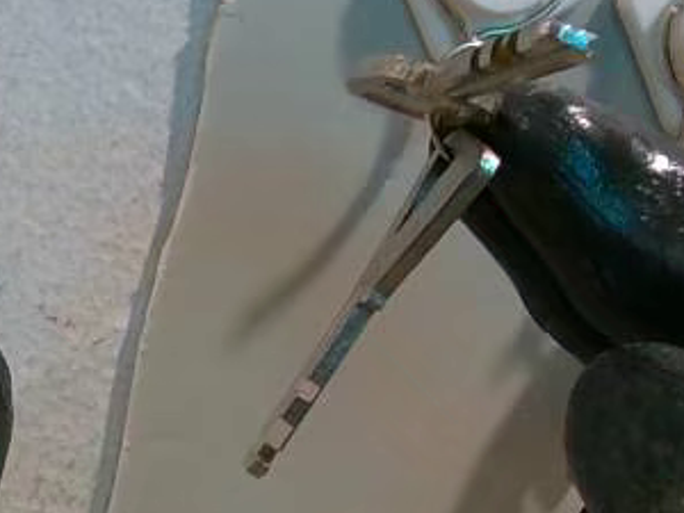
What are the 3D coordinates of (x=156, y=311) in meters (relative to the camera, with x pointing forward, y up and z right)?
(0.198, -0.012, -0.040)

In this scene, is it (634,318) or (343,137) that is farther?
(343,137)

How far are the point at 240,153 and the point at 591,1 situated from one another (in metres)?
0.086

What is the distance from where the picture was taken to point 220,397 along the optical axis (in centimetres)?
20.7

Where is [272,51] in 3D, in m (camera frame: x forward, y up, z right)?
(0.193, 0.042, -0.015)

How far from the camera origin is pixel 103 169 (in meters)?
0.187

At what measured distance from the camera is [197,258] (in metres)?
0.198

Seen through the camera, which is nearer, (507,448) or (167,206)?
(167,206)

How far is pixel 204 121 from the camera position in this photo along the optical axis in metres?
0.192

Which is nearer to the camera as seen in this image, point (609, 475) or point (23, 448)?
point (609, 475)

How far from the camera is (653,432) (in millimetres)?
91

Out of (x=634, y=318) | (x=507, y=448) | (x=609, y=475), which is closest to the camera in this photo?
(x=609, y=475)

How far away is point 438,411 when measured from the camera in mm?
229

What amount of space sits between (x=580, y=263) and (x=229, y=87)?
0.285 feet

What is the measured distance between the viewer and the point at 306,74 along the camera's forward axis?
19.7cm

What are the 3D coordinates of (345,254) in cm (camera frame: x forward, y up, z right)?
(20.9, 0.0, 0.0)

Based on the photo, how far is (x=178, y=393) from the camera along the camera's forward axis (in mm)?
204

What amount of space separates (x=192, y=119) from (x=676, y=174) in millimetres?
98

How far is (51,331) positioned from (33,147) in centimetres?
3.9

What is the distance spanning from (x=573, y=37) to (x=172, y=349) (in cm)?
11.5

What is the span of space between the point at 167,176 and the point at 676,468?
0.129 meters

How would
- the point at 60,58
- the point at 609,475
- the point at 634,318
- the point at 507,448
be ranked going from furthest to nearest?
the point at 507,448
the point at 60,58
the point at 634,318
the point at 609,475

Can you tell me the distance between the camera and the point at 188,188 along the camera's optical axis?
0.194 metres
